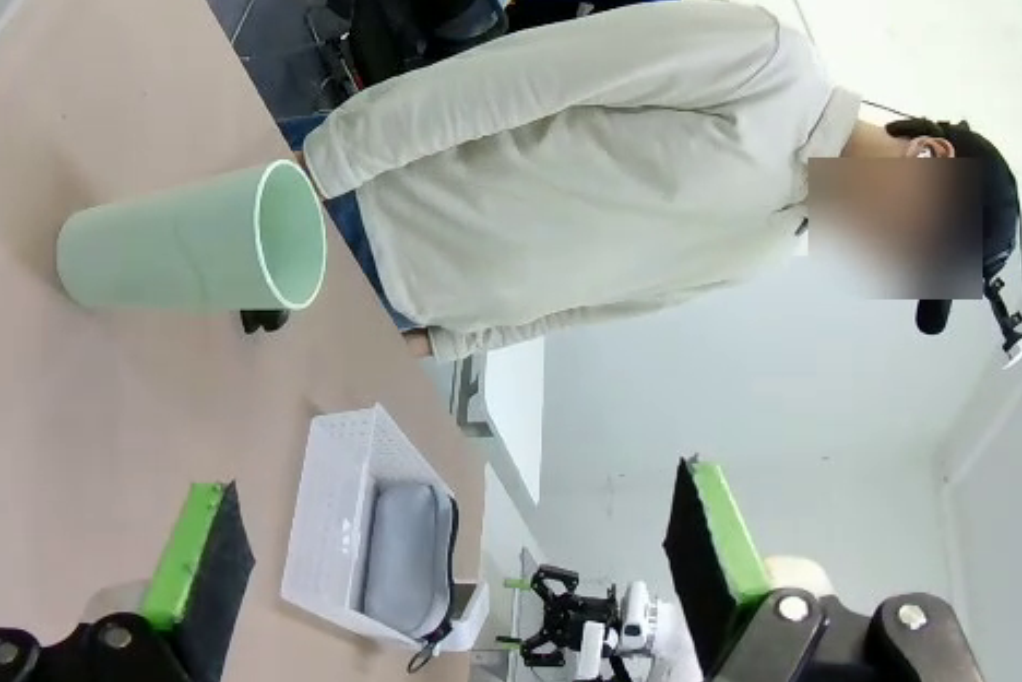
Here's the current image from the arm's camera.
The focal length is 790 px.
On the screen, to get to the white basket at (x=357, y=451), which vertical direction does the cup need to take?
down
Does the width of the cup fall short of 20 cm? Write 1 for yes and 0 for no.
1
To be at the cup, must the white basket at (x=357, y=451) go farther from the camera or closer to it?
closer
